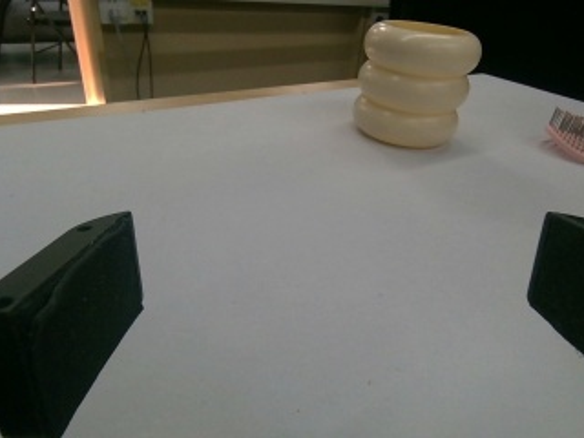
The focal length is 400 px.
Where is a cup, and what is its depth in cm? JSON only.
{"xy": [422, 84], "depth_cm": 33.9}
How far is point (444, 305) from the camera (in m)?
0.202
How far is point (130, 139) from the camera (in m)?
0.346
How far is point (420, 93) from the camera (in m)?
0.342
